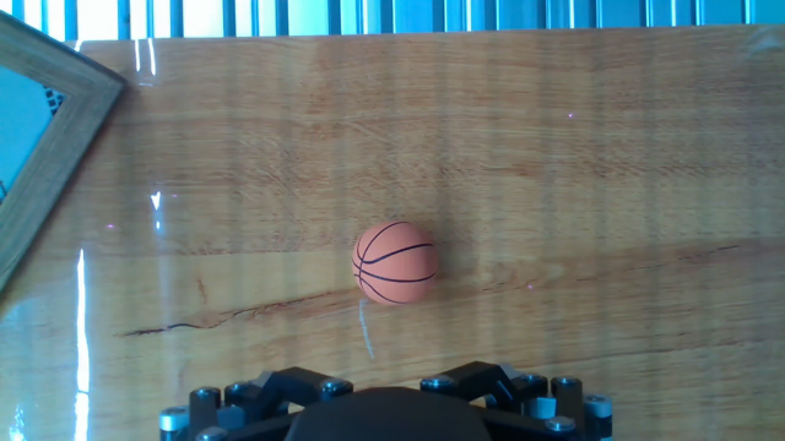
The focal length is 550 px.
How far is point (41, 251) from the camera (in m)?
0.418
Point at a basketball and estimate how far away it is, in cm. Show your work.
Position in the image: (395, 262)
Opposite edges: (352, 263), (437, 263)
Size in the image = 437 - 352 = 85 px
Physical size ~ 5.8 cm
Distance from the camera = focal length * physical size / size in the image = 550 * 5.8 / 85 = 37.5 cm
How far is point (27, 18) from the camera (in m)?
0.420
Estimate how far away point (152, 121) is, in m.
0.420
